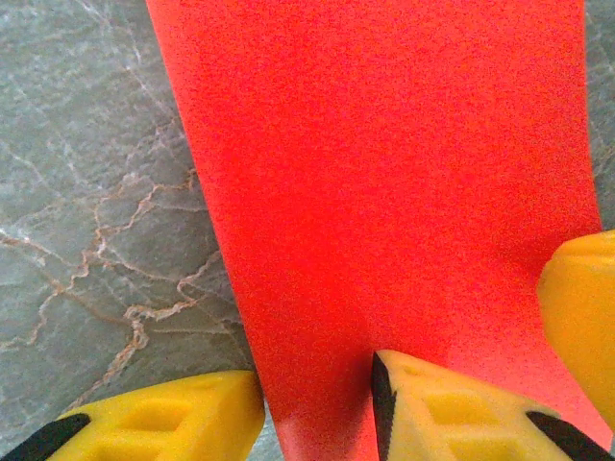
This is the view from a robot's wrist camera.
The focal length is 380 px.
**What's the straight-line gap from fingertip to the red sheet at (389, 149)? No need to be exact. Write numbers in words.**
Two inches

